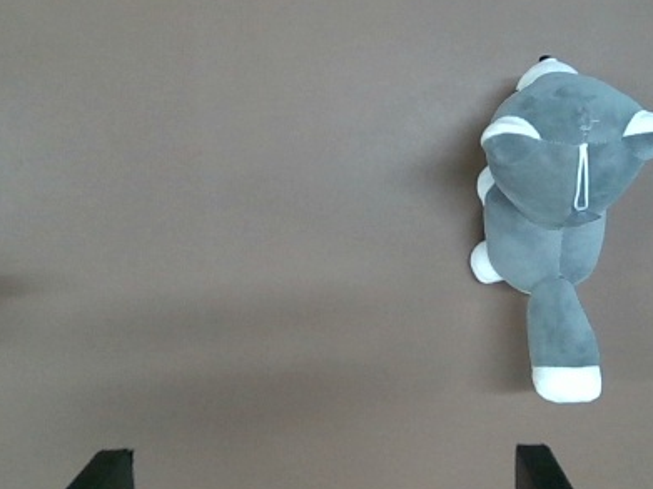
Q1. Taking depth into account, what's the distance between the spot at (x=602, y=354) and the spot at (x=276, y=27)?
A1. I get 434 millimeters.

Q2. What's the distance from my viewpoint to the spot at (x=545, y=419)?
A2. I'd say 609 millimeters.

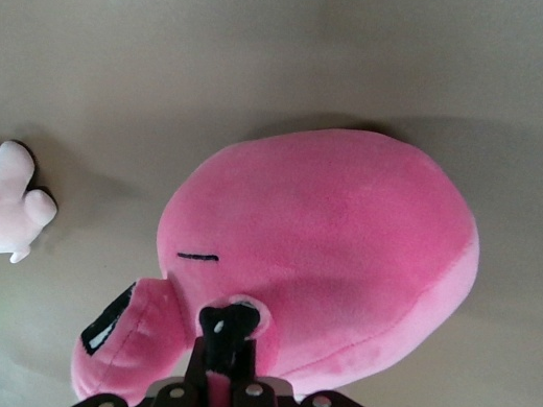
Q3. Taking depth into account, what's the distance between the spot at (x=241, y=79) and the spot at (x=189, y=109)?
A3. I get 54 millimeters.

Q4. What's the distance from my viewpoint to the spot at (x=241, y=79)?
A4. I'd say 296 millimeters.

